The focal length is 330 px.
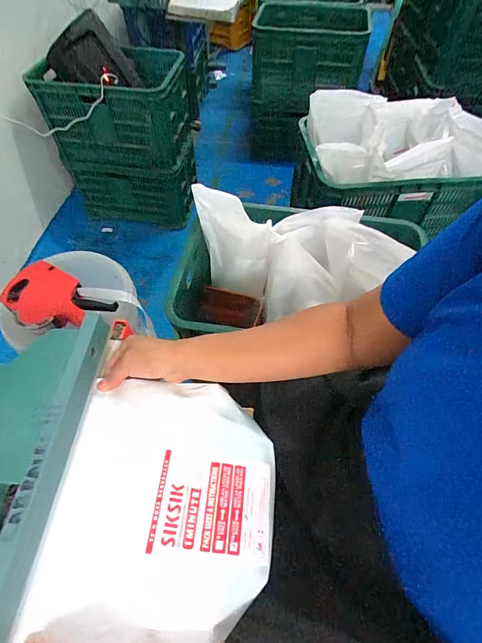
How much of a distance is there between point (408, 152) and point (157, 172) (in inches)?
39.38

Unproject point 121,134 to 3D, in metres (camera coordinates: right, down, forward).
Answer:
(-0.455, -0.714, 1.252)

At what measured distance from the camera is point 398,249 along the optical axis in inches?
24.55

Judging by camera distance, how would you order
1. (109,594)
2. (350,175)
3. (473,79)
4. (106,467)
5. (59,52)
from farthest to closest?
(473,79), (59,52), (350,175), (106,467), (109,594)

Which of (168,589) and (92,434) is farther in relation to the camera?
(92,434)

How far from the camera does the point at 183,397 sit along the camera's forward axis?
39.7 cm

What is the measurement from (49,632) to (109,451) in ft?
0.497

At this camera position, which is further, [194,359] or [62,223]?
[62,223]

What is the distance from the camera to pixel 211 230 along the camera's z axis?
74.5 centimetres

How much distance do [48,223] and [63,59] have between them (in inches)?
22.67

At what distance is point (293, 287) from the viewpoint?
0.660m

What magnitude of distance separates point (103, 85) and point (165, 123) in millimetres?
230

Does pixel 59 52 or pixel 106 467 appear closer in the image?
pixel 106 467

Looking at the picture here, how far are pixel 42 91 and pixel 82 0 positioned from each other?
47.9cm

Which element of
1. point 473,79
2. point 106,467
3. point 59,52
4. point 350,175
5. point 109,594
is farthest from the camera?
point 473,79

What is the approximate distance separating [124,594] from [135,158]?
4.627ft

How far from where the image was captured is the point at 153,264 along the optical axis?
1.526m

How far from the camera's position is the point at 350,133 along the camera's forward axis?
1.033 m

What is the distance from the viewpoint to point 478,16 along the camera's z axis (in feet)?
3.832

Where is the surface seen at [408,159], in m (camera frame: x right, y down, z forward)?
(0.412, -0.397, 0.807)

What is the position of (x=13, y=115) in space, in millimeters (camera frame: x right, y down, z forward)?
(-801, -726, 1159)

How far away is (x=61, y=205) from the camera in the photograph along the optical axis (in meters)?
1.382

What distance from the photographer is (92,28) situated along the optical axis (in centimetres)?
101.3
